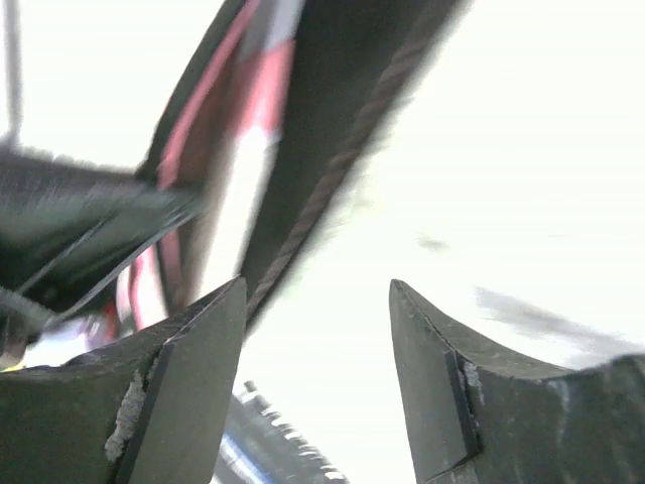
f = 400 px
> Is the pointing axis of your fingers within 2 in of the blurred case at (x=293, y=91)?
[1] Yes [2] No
1
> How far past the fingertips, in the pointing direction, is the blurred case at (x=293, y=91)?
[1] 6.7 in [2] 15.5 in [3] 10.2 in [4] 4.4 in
4
